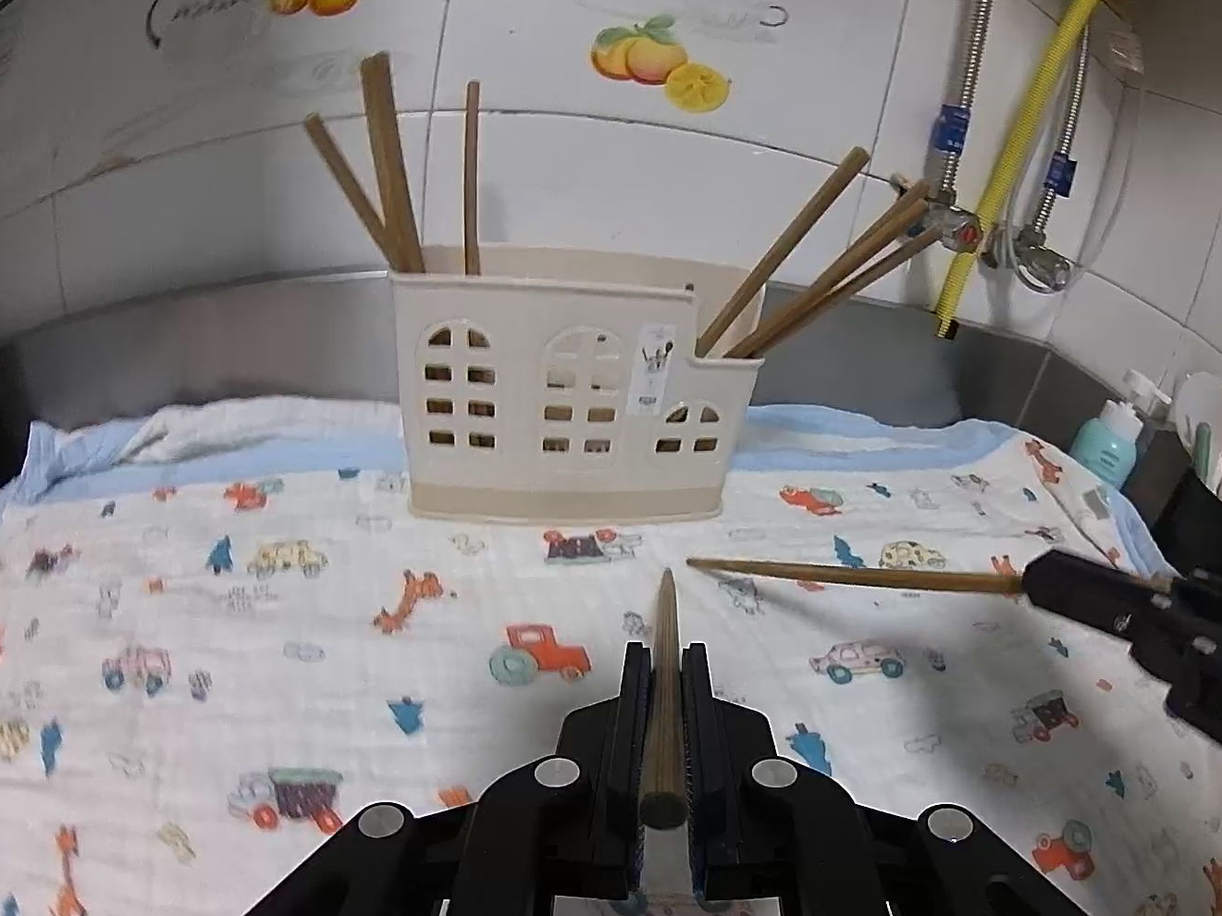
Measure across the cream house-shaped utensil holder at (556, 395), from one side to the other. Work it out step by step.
Real size ≈ 15.4 cm
Edge pixels: (570, 522), (578, 251)
Size in pixels = √((578 − 570)² + (522 − 251)²) = 271 px
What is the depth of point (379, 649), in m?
0.23
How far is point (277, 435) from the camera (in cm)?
32.3
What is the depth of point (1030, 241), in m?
0.41
